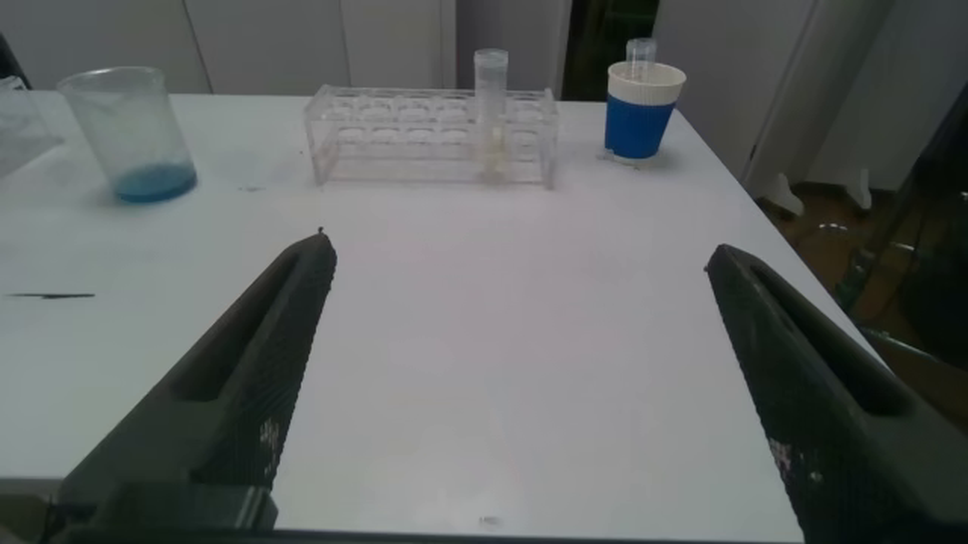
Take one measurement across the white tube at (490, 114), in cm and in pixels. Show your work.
Actual size ≈ 12.5 cm
Opposite edges: (490, 49), (490, 183)
Size in the image = 183 - 49 = 134 px
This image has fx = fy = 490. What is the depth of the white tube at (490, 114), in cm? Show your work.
Depth = focal length · actual size / size in the image = 490 · 12.5 / 134 = 45.7 cm
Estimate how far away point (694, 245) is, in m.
0.42
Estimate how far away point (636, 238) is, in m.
0.43
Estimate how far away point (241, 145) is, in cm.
55.9
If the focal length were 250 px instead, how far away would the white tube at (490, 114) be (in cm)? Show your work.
Depth = focal length · actual size / size in the image = 250 · 12.5 / 134 = 23.3 cm
